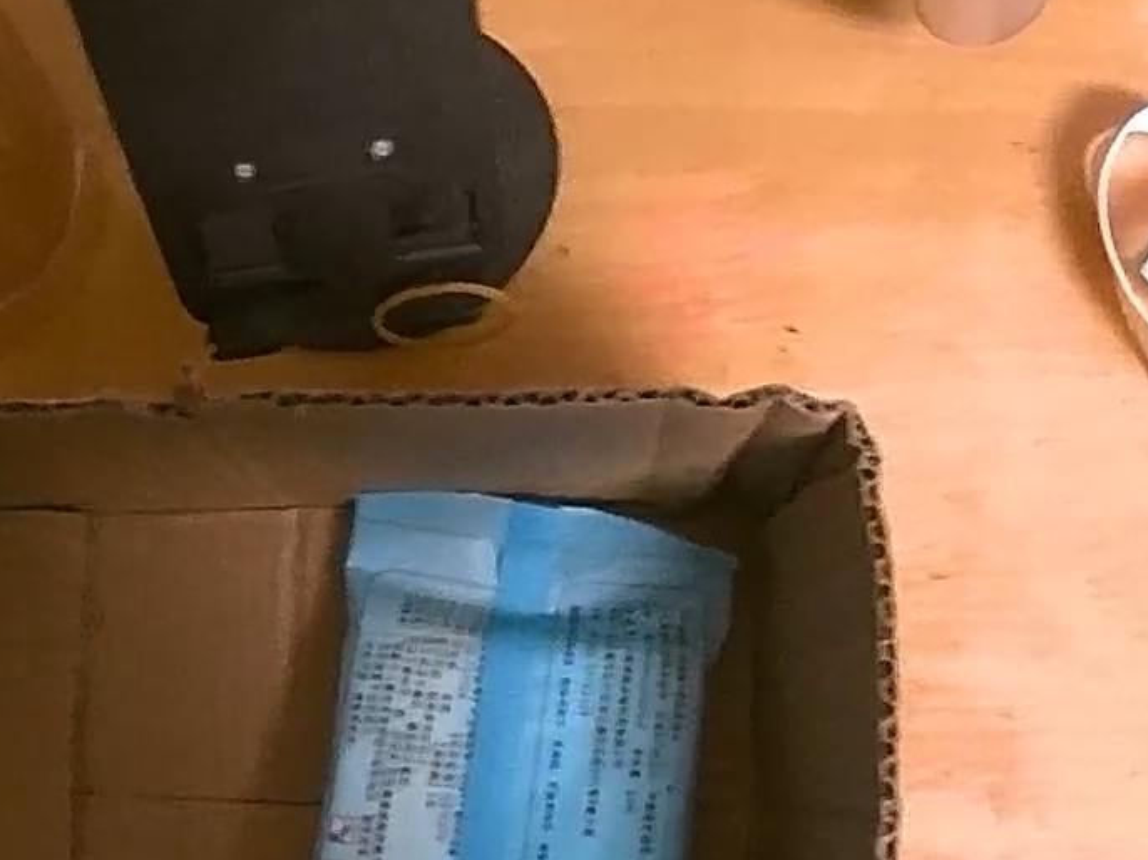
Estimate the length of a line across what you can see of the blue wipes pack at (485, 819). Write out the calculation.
Actual size ≈ 6.9 cm
Opposite edges: (324, 801), (688, 842)
Size in the image = √((688 − 324)² + (842 − 801)²) = 366 px
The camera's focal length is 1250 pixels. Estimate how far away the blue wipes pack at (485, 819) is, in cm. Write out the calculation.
Depth = focal length × actual size ÷ size in the image = 1250 × 6.9 ÷ 366 = 23.6 cm
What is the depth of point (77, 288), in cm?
27.3
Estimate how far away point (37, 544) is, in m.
0.260
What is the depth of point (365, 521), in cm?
25.0
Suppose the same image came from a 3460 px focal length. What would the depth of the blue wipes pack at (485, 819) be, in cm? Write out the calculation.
Depth = focal length × actual size ÷ size in the image = 3460 × 6.9 ÷ 366 = 65.2 cm
